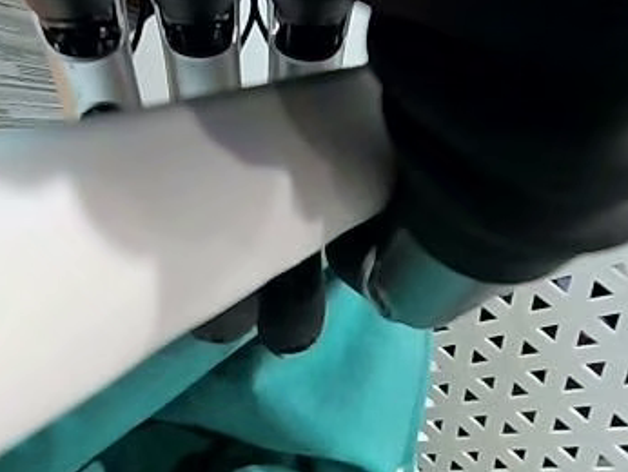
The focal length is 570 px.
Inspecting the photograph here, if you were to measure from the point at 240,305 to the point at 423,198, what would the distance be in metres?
0.048

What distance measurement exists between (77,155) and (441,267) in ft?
0.195

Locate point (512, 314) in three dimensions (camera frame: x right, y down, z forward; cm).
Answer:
(7.4, 3.0, 22.1)

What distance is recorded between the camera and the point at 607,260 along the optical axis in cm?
19.8

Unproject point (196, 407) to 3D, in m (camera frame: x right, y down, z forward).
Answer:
(-0.029, 0.043, 0.139)

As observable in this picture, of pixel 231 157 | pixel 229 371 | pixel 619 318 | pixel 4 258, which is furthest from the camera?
pixel 619 318

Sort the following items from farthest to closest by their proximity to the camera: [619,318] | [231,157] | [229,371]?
[619,318]
[229,371]
[231,157]

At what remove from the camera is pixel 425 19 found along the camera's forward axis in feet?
0.205

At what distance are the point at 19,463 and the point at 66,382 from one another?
0.064m

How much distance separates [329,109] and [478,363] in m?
0.173

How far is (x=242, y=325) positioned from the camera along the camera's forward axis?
0.406ft

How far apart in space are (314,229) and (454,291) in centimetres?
2.8

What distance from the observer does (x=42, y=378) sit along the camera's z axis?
0.205 feet

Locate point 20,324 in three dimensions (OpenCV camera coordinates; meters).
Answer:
(-0.032, 0.010, 0.061)

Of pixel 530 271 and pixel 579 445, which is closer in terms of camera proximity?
pixel 530 271

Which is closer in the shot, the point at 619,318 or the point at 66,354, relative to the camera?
the point at 66,354

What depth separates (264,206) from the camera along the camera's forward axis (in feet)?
0.279

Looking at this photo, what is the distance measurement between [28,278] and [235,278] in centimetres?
2.9

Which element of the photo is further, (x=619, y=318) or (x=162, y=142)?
(x=619, y=318)

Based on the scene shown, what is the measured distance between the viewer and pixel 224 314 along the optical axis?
117mm

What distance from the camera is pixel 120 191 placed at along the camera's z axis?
0.070 meters

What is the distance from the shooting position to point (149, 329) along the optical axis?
0.239 ft

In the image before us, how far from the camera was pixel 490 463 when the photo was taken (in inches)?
10.07
